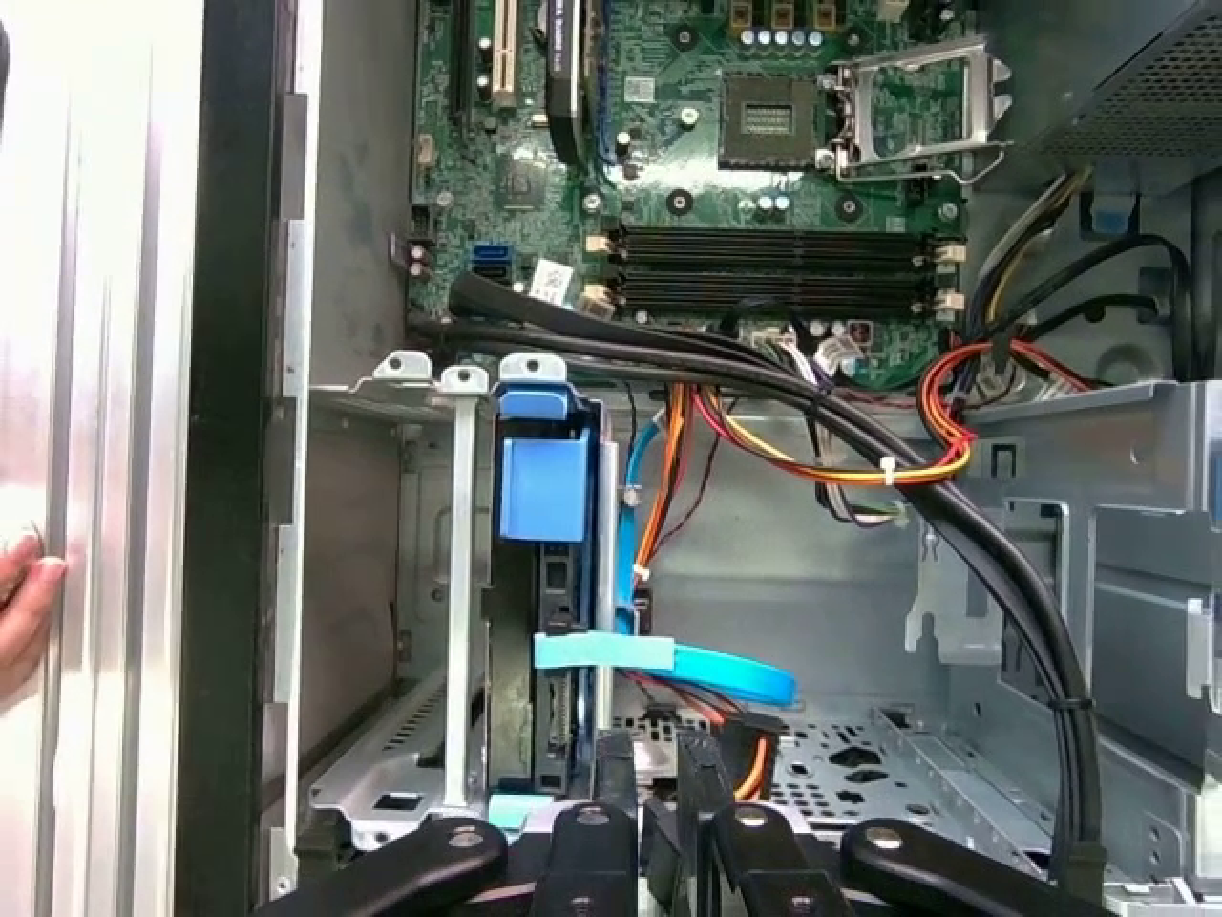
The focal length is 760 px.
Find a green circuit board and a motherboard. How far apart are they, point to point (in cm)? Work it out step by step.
Green circuit board: pixel (489, 180), depth ≈ 34.1 cm
Motherboard: pixel (625, 163), depth ≈ 33.8 cm
Difference across the image ≈ 6.2 cm
Depth difference = 34.1 − 33.8 = 0.3 cm
Total distance = √(difference across the image² + depth difference²) = √(6.2² + 0.3²) = 6.2 cm
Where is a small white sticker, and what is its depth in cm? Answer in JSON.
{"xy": [548, 285], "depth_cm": 27.0}
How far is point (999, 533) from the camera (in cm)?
23.7
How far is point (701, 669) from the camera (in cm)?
18.9
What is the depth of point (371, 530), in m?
0.316
